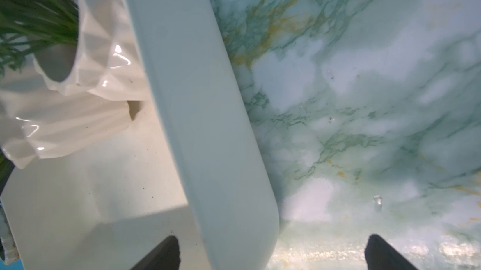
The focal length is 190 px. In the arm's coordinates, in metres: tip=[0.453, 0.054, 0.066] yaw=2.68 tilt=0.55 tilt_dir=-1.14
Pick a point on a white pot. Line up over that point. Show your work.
White pot: pixel (106, 71)
Spot straight below the gripper: (300, 201)
Gap right in the picture ≈ -0.092 m
Gap up in the picture ≈ 0.081 m
Picture right, in the arm's axes = (cos(yaw), sin(yaw)) = (cos(2.68), sin(2.68)) = (-0.895, 0.445)
Picture up, in the arm's axes = (-sin(yaw), cos(yaw)) = (-0.445, -0.895)
Move = gap right × picture right + gap up × picture up = -0.092 × (-0.895, 0.445) + 0.081 × (-0.445, -0.895) = (0.046, -0.113) m
Target = tip + move = (0.453, 0.054) + (0.046, -0.113) = (0.499, -0.059) m
Length of the move = √(0.046² + (-0.113)²) = 0.122 m
Lined up to begin with (within 0.02 m)? 0.122 ≥ 0.02, so no
